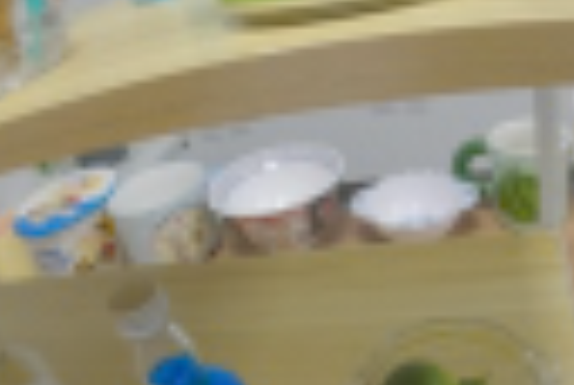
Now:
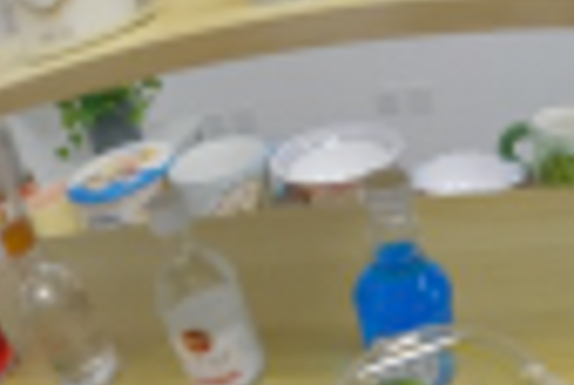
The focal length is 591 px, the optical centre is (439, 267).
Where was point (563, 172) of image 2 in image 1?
[521, 195]
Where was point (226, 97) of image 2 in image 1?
hidden
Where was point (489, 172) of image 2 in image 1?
[441, 194]
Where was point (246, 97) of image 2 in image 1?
hidden
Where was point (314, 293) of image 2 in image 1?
hidden
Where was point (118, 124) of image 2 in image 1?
hidden
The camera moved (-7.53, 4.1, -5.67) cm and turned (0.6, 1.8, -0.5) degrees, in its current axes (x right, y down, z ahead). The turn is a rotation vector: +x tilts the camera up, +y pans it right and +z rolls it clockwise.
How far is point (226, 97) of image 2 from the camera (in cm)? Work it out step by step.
Match in image 1: hidden, so can't triangulate
Depth by eye ≈ 202.2 cm
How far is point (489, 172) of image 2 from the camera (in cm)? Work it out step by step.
Match in image 1: (441, 194)
Lens distortion: small
With the camera's turn undone = (441, 194) rotated by (-0.6, -1.8, 0.5) degrees = (423, 200)
Disparity in x = 423 − 489 = -66 px
Pixels from centre = 423 − 439 = -16 px
Depth = (focal length × move right − pixels from centre × move ahead) / disparity = (591 × (-7.53) − (-16) × (-5.67)) / (-66) = (-4450.23 − 90.72) / (-66) = -4540.95 / (-66) = 68.8 cm
